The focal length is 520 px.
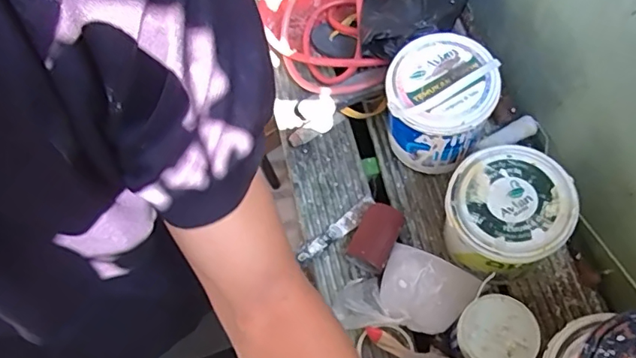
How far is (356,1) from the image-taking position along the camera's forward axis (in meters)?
1.06

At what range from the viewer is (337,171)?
1.01m

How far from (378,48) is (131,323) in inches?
25.84

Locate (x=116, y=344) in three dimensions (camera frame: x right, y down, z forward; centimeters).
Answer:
(-19.3, 16.0, 49.9)

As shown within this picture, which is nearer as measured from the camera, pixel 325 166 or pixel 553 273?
pixel 553 273

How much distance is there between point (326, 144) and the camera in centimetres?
103.3

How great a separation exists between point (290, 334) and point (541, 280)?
704mm

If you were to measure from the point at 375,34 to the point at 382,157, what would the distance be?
0.24 meters

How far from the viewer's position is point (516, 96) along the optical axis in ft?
3.21

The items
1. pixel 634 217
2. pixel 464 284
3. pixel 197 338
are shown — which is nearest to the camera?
pixel 197 338

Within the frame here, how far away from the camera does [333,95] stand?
3.312 feet

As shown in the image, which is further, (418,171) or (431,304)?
(418,171)

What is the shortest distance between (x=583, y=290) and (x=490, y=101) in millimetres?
362

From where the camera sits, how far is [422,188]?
0.99 metres

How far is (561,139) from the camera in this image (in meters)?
0.91

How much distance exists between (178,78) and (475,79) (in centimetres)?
69.3

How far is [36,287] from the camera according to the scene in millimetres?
324

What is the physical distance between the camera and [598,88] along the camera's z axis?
30.03 inches

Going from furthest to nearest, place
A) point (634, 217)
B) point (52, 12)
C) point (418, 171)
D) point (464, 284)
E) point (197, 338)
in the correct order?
1. point (418, 171)
2. point (464, 284)
3. point (634, 217)
4. point (197, 338)
5. point (52, 12)

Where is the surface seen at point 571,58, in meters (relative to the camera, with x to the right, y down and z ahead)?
(0.397, -0.189, 0.813)

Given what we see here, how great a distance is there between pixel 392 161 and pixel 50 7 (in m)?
0.87

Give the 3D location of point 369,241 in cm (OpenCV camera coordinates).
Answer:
(8.8, 10.7, 89.3)

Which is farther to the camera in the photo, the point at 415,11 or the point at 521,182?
the point at 415,11
